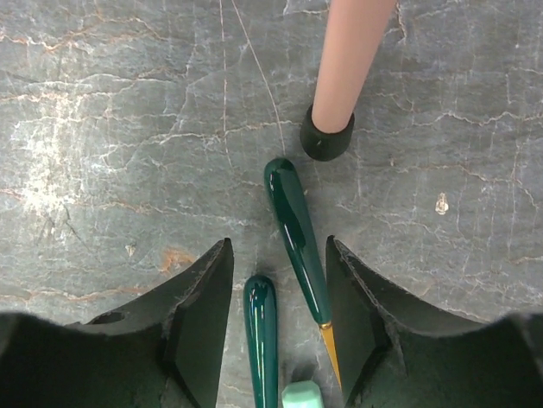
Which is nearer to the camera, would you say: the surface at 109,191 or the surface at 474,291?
the surface at 109,191
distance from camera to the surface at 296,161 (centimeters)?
~16.1 centimetres
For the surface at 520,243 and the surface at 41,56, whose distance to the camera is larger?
the surface at 520,243
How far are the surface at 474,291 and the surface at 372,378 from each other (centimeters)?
~15.1 centimetres
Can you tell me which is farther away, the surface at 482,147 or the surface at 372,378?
the surface at 482,147
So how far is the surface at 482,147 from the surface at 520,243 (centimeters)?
~5.6 centimetres
